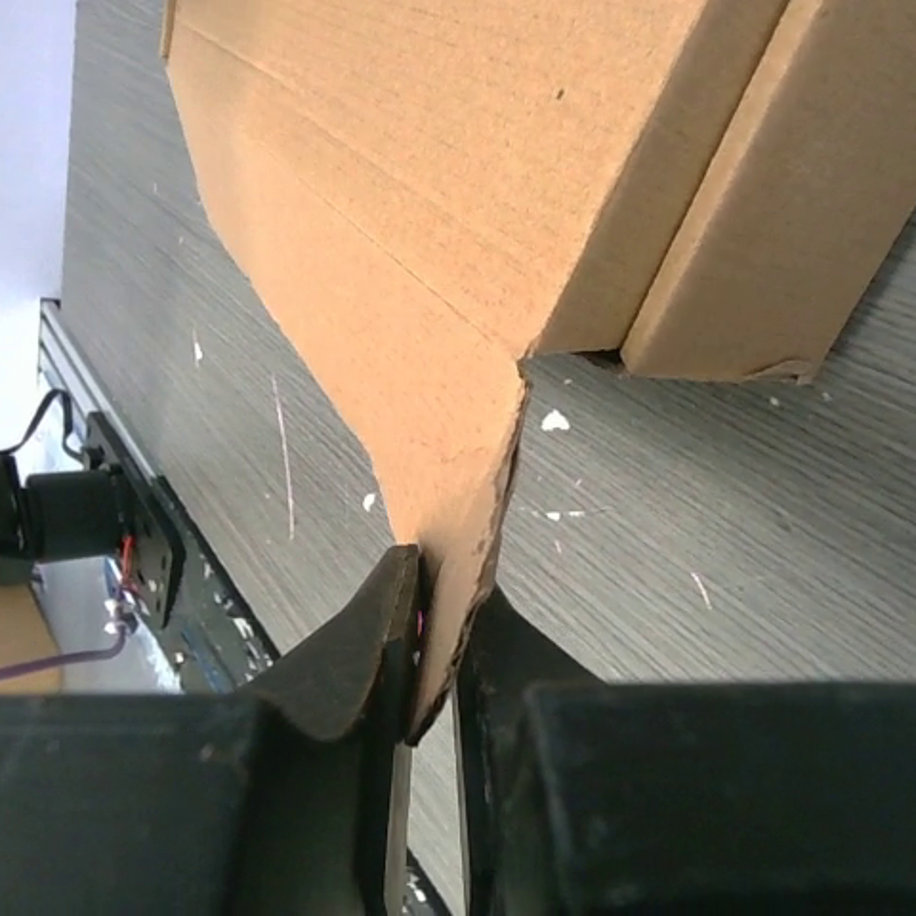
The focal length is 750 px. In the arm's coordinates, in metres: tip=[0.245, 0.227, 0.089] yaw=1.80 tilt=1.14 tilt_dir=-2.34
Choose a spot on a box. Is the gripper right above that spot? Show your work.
Box: pixel (455, 189)
Going straight down, the gripper lands at: (655, 532)
Error right in the picture ≈ 0.014 m (measured parallel to the ground, though from here the point appears left of the landing spot)
Error up in the picture ≈ 0.068 m
Picture right, in the arm's axes = (cos(yaw), sin(yaw)) = (cos(1.80), sin(1.80)) = (-0.227, 0.974)
Picture up, in the arm's axes = (-sin(yaw), cos(yaw)) = (-0.974, -0.227)
Move = error right × picture right + error up × picture up = 0.014 × (-0.227, 0.974) + 0.068 × (-0.974, -0.227) = (-0.069, -0.002) m
New position = tip + move = (0.245, 0.227) + (-0.069, -0.002) = (0.176, 0.225) m
Distance to move = √((-0.069)² + (-0.002)²) = 0.069 m
Lined up (within 0.02 m)? 0.069 ≥ 0.02, so no
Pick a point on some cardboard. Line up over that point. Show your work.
Cardboard: pixel (865, 86)
Going straight down, the gripper lands at: (655, 532)
Error right in the picture ≈ 0.070 m
Error up in the picture ≈ 0.077 m
Picture right, in the arm's axes = (cos(yaw), sin(yaw)) = (cos(1.80), sin(1.80)) = (-0.227, 0.974)
Picture up, in the arm's axes = (-sin(yaw), cos(yaw)) = (-0.974, -0.227)
Move = error right × picture right + error up × picture up = 0.070 × (-0.227, 0.974) + 0.077 × (-0.974, -0.227) = (-0.091, 0.051) m
New position = tip + move = (0.245, 0.227) + (-0.091, 0.051) = (0.154, 0.278) m
Distance to move = √((-0.091)² + 0.051²) = 0.104 m
Lined up already (within 0.02 m)? 0.104 ≥ 0.02, so no
